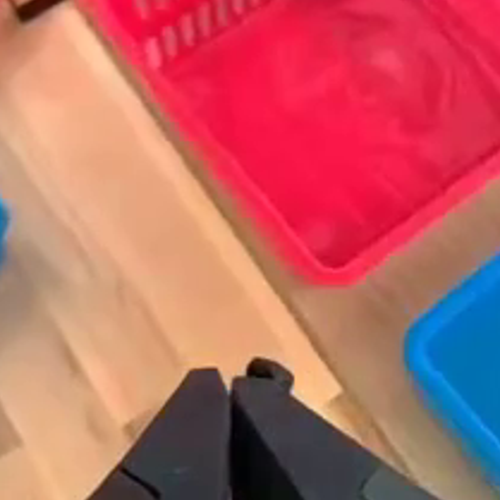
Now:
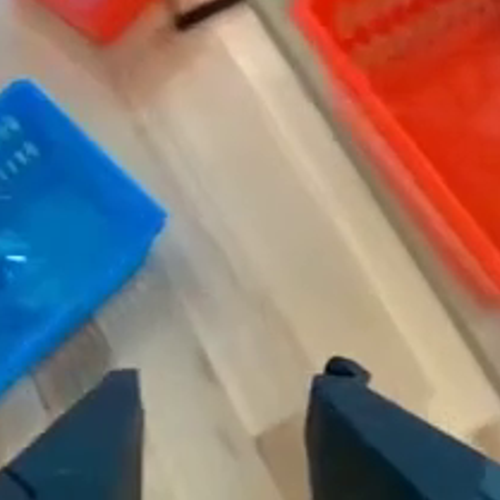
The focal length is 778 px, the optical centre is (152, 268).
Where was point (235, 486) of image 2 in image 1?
hidden
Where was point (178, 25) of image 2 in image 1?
[19, 17]
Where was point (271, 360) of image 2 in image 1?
[136, 349]
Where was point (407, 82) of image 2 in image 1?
[219, 62]
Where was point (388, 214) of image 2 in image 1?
[209, 194]
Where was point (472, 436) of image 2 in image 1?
[331, 403]
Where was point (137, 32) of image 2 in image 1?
out of view
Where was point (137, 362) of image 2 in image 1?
out of view
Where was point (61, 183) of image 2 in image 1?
out of view
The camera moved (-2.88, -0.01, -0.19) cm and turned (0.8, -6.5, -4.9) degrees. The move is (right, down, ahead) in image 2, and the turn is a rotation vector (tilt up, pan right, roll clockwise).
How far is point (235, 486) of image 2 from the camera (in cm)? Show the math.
Same point in image 1: hidden, so can't triangulate
Depth by eye ≈ 37.3 cm
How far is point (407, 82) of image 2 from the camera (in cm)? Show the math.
Same point in image 1: (219, 62)
Lens distortion: small
With the camera's turn undone = (219, 62) rotated by (-0.8, 6.5, 4.9) degrees = (326, 80)
Disparity in x = 326 - 407 = -81 px
Pixels from centre = 326 - 152 = 174 px
Depth = (focal length × move right - pixels from centre × move ahead) / disparity = (778 × (-2.88) - 174 × (-0.19)) / (-81) = (-2240.64 - (-33.06)) / (-81) = -2207.58 / (-81) = 27.3 cm
